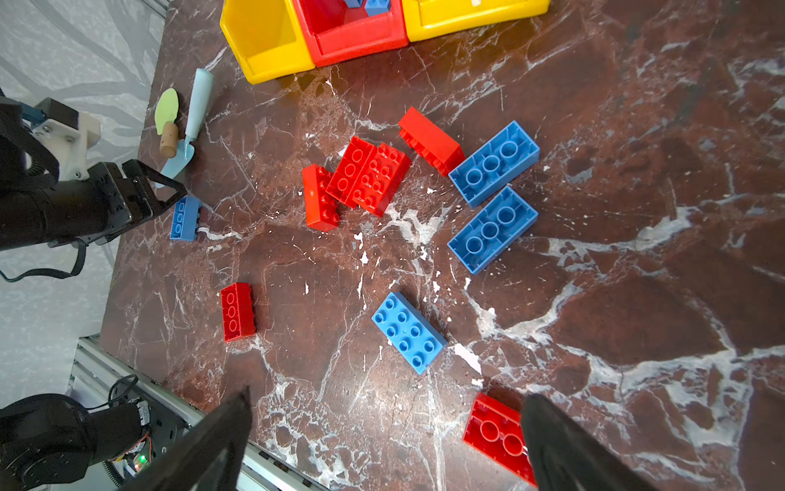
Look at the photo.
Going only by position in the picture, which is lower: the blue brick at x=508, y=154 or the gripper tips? the gripper tips
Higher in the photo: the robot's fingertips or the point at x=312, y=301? the point at x=312, y=301
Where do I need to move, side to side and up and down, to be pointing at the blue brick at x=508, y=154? 0.104 m to the right and 0.049 m up
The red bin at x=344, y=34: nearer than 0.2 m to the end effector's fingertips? no
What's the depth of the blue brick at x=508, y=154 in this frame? 0.233 m
